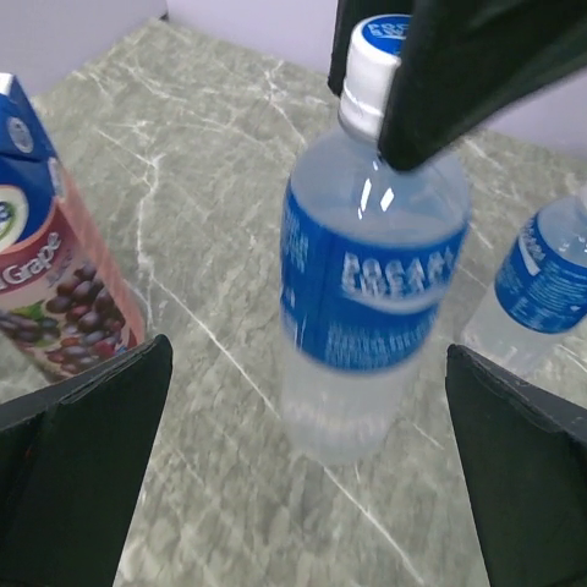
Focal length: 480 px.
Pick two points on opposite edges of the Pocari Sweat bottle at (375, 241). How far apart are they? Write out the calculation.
Physical span ~ 5.7 cm
Opposite edges: (283, 214), (455, 266)
Span in pixels = sqrt((455 - 283)**2 + (266 - 214)**2) = 180 px
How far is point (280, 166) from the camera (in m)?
0.53
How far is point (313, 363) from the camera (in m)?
0.19
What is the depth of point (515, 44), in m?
0.10
